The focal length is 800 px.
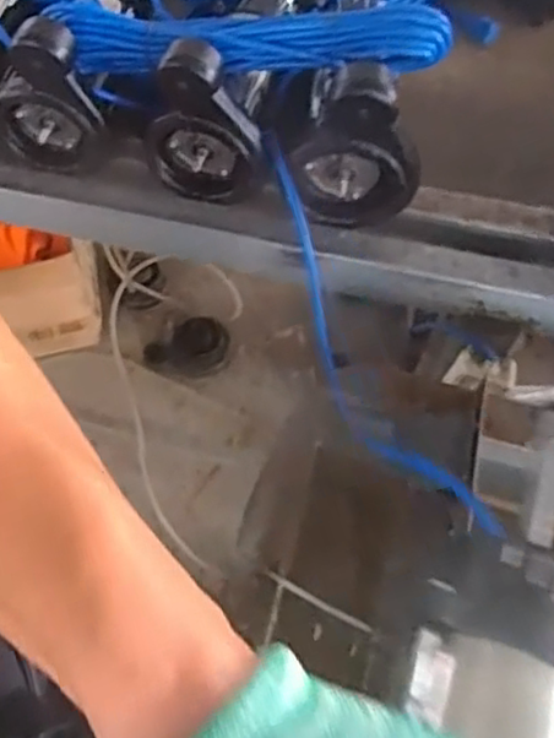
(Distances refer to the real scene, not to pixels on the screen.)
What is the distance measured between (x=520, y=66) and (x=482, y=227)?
0.228 m

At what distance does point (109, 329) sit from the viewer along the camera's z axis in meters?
1.528

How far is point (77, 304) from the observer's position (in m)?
1.455

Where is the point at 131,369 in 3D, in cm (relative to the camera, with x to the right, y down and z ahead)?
(-28.7, -0.3, 156.5)

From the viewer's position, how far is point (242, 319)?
1.615 m

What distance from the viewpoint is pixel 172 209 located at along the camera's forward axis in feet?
2.493

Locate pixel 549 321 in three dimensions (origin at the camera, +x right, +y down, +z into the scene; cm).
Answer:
(23.9, -4.6, 73.4)

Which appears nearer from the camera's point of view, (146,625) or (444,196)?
(146,625)

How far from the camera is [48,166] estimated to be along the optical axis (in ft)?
2.532

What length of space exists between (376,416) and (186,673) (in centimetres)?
46.1

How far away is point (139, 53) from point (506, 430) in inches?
17.88

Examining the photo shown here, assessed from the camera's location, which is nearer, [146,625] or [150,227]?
[146,625]

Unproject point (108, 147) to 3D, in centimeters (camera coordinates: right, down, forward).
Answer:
(-16.9, -22.2, 76.9)

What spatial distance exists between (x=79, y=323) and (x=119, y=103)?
78.1 cm

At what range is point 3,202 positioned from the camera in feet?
2.530

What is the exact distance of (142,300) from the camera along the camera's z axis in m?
1.603

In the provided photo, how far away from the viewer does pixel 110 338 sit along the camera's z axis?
1.535m

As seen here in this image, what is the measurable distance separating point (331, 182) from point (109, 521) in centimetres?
53.6

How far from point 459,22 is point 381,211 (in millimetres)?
284

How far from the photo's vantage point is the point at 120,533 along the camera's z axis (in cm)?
24.4
